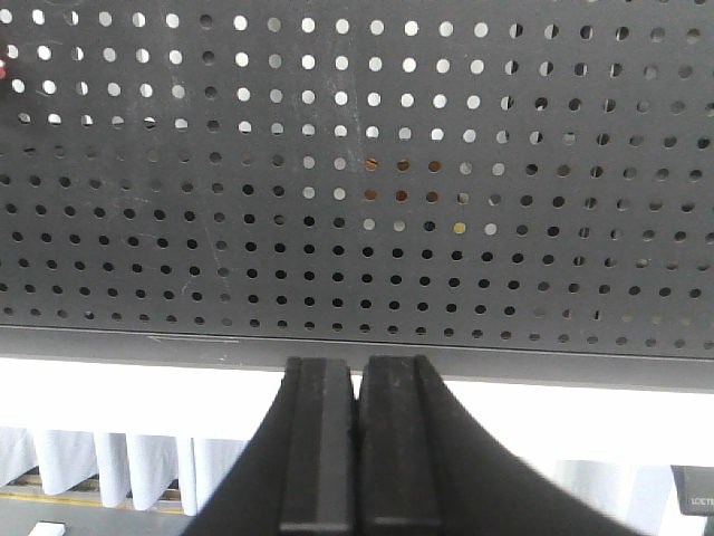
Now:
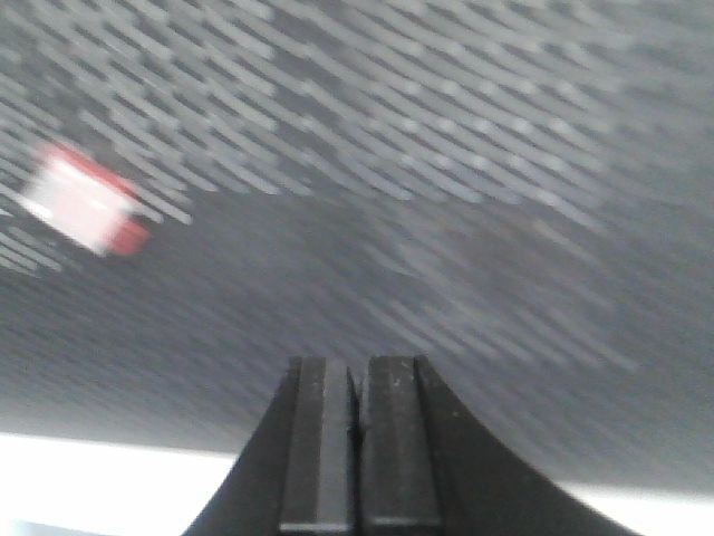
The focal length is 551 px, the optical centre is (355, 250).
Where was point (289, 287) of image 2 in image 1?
[231, 182]
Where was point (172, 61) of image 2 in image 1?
out of view
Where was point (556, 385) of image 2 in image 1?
[497, 277]
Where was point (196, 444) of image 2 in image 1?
[138, 359]
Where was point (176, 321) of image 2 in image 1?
[113, 222]
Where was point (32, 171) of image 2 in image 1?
out of view
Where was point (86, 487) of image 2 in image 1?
[20, 405]
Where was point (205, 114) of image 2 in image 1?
out of view
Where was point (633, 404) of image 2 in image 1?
[570, 293]
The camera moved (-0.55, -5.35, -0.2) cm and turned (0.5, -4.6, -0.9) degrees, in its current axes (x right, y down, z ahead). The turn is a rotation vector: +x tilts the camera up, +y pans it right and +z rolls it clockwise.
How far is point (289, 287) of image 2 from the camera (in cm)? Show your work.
Match in image 1: (231, 182)
Lens distortion: small
Without the rotation = (231, 182) rotated by (-0.5, 4.6, 0.9) degrees = (278, 186)
Disparity in y = 186 - 287 = -101 px
Pixels from centre = 186 - 250 = -64 px
Depth = (focal length × move down - pixels from centre × move ahead) / disparity = (551 × (-5.35) - (-64) × (-0.2)) / (-101) = (-2947.85 - 12.8) / (-101) = -2960.65 / (-101) = 29.3 cm
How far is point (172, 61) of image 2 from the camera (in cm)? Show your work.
Match in image 1: out of view, so can't triangulate
Depth ≈ 26.0 cm
